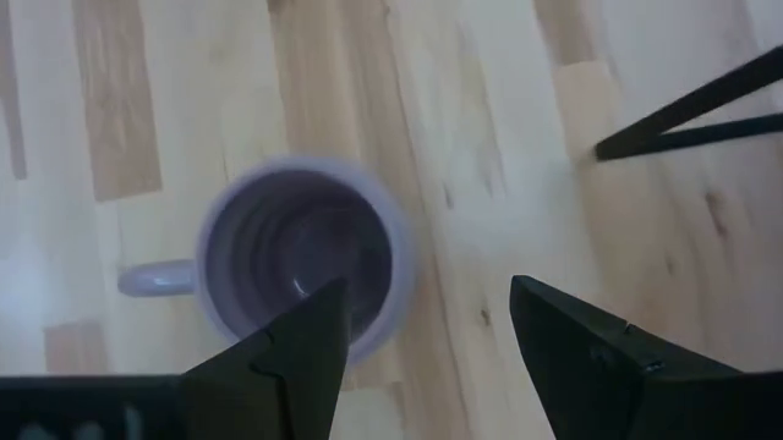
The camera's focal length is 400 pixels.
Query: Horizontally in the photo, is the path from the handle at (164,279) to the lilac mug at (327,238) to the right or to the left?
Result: Right
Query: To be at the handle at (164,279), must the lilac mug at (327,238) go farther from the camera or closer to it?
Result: Closer
